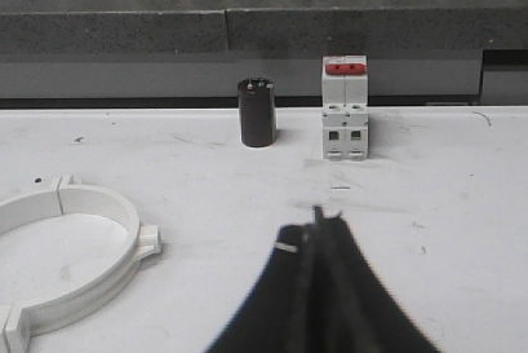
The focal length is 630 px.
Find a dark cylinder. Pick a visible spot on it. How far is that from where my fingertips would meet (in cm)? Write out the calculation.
Where the fingertips would meet: at (321, 271), depth ≈ 11.7 cm
Dark cylinder: at (254, 92), depth ≈ 51.4 cm
Ahead = object depth - fingertip depth = 51.4 - 11.7 = 39.7 cm
Right of the fingertips ≈ -4.3 cm
Down from the fingertips ≈ -3.5 cm
Total distance = √(ahead² + right² + down²) = √(39.7² + (-4.3)² + (-3.5)²) = 40.1 cm
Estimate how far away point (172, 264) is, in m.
0.404
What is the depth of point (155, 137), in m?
0.555
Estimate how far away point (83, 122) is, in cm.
58.6
